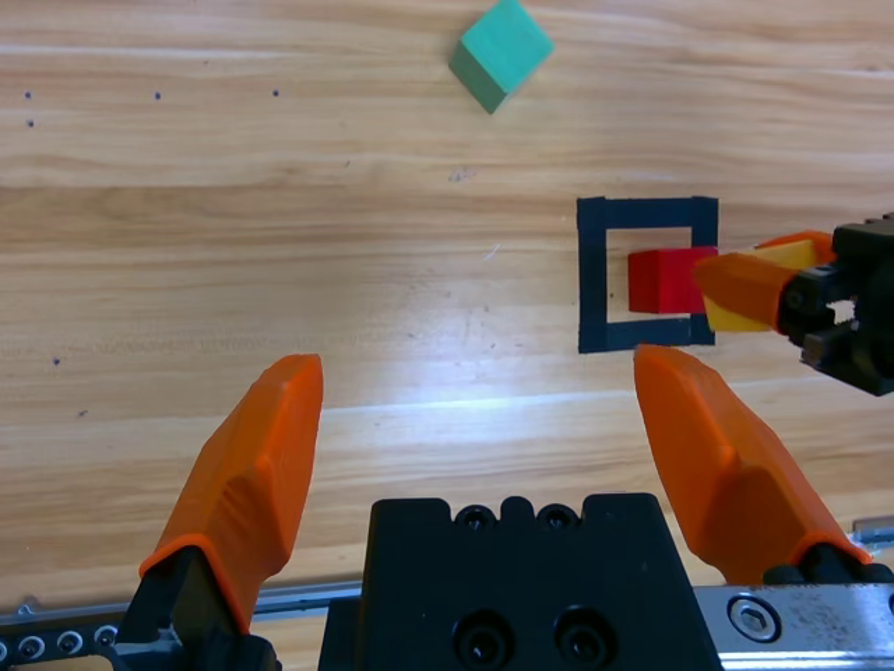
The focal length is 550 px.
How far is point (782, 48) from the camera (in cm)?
37.3
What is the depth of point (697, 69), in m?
0.37
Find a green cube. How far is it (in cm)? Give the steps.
Location: (502, 53)
Opposite edges: (472, 25), (526, 79)
Apparent size = √((526 - 472)² + (79 - 25)²) = 76 px
Real size ≈ 4.2 cm
Distance from the camera = focal length × real size / apparent size = 550 × 4.2 / 76 = 30.4 cm
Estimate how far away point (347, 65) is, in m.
0.33
